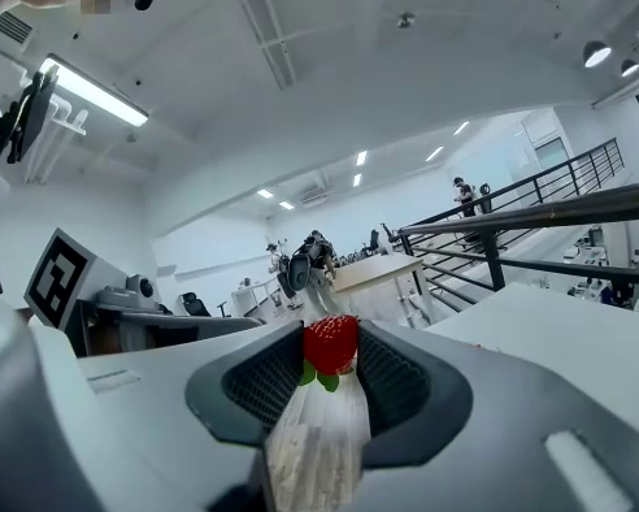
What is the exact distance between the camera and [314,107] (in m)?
2.129

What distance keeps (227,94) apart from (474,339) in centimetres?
321.1

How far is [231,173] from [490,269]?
286.5 centimetres

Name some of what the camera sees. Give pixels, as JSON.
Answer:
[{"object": "red strawberry", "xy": [330, 345]}]

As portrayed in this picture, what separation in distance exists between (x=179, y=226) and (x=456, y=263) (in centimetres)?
434.8

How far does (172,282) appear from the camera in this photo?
9.713 ft

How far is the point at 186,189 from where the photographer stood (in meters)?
2.488

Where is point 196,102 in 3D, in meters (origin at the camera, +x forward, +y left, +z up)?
(1.837, 1.637, 1.901)

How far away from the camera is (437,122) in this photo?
6.606 ft

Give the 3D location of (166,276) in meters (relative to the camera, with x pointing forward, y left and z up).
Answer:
(2.878, 2.539, -0.404)

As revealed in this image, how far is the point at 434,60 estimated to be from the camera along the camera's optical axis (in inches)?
68.00

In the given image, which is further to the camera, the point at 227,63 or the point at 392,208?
the point at 392,208

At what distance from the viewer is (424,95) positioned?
192.9 centimetres

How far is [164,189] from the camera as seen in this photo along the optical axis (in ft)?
8.296

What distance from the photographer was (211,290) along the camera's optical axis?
395.0 centimetres

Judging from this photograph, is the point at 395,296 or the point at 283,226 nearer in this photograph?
the point at 395,296

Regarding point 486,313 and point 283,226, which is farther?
point 283,226

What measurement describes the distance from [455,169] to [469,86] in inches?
145.11
